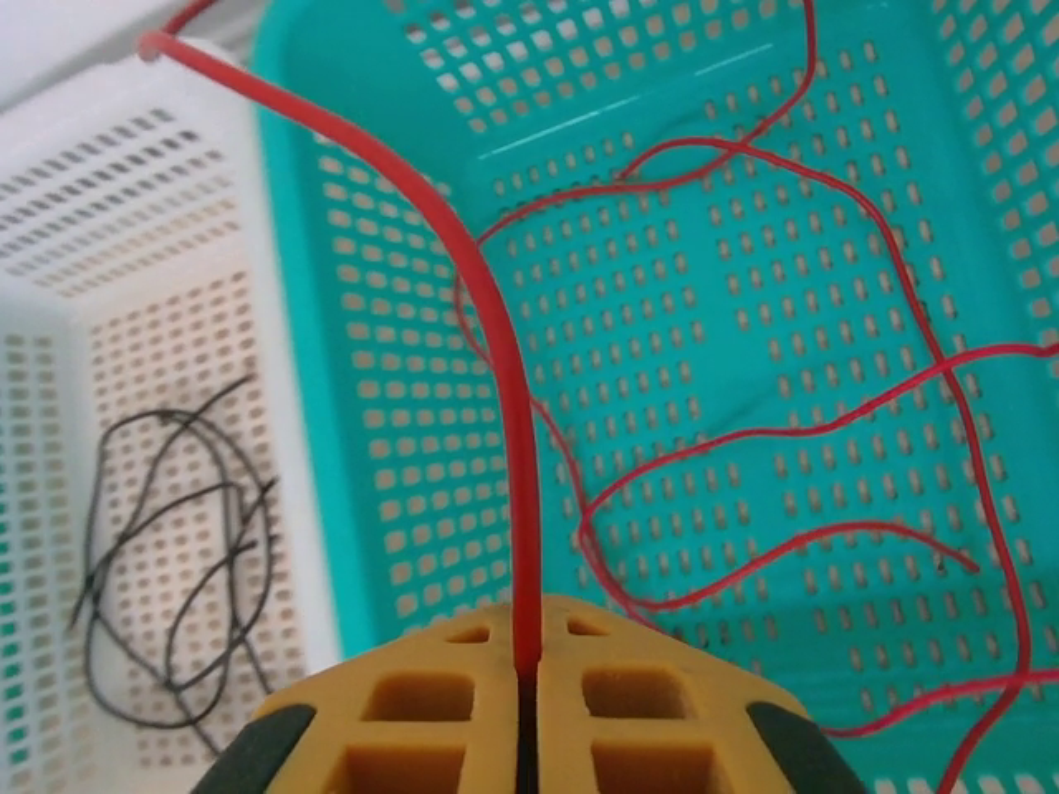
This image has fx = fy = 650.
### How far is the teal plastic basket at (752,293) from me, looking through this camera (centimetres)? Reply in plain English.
It's 26.4 cm away.

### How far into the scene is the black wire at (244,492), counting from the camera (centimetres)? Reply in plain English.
33.9 cm or so.

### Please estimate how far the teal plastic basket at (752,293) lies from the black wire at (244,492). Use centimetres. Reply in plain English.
It's about 26.6 cm.

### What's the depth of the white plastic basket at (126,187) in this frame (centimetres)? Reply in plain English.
About 30.4 cm from the camera.

